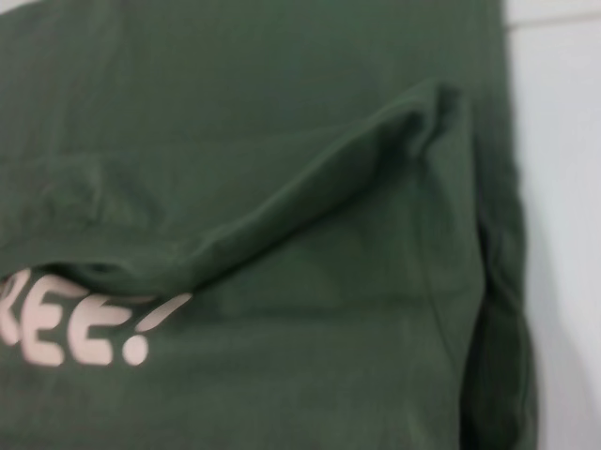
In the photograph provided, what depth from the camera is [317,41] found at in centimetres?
35.3

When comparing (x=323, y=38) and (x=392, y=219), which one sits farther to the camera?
(x=323, y=38)

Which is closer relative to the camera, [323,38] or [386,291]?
[386,291]

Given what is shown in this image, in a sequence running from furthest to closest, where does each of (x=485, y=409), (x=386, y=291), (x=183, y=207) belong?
(x=183, y=207), (x=386, y=291), (x=485, y=409)

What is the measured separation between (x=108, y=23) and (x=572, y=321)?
1.275 ft

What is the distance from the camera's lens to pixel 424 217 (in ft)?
0.903

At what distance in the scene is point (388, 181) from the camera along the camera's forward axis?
11.48 inches

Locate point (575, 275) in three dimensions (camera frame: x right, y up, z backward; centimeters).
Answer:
(11.1, -2.0, -23.7)

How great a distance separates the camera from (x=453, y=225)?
26.4 cm

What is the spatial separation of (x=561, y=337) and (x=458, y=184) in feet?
0.273

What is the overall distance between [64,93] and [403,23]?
253mm

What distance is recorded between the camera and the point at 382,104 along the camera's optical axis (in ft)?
1.025

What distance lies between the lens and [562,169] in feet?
0.852

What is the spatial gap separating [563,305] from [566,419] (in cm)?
4.5

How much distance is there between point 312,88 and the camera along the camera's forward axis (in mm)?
337

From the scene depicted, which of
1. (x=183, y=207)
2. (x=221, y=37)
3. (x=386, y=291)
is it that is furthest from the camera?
(x=221, y=37)

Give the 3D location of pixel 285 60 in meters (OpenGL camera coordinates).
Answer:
(-0.013, 0.104, -0.356)

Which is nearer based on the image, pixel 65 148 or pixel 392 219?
pixel 392 219

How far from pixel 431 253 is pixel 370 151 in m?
0.063

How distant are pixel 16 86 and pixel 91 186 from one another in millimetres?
153

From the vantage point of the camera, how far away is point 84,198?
360mm

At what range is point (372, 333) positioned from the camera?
0.260 metres

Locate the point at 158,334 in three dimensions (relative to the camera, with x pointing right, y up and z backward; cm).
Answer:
(-7.7, -5.6, -29.7)
